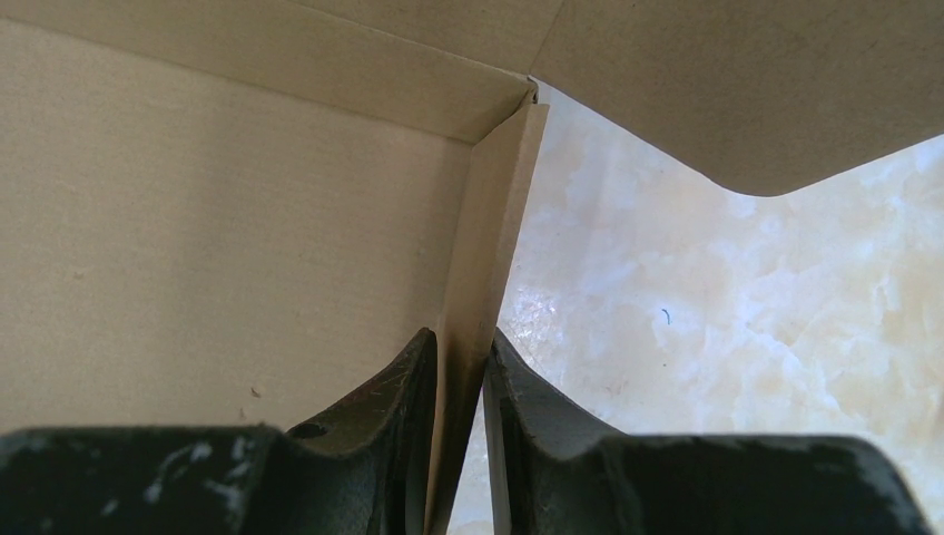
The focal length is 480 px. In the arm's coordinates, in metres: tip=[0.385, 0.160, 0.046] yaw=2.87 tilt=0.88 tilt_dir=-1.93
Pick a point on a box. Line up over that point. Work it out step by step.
Box: at (269, 151)
Spot straight below the gripper: (459, 337)
Error right in the picture ≈ -0.063 m
Error up in the picture ≈ 0.061 m
Picture right, in the arm's axes = (cos(yaw), sin(yaw)) = (cos(2.87), sin(2.87)) = (-0.963, 0.268)
Picture up, in the arm's axes = (-sin(yaw), cos(yaw)) = (-0.268, -0.963)
Move = error right × picture right + error up × picture up = -0.063 × (-0.963, 0.268) + 0.061 × (-0.268, -0.963) = (0.044, -0.076) m
New position = tip + move = (0.385, 0.160) + (0.044, -0.076) = (0.429, 0.084) m
Distance to move = √(0.044² + (-0.076)²) = 0.088 m
Already lined up (within 0.02 m)? 0.088 ≥ 0.02, so no
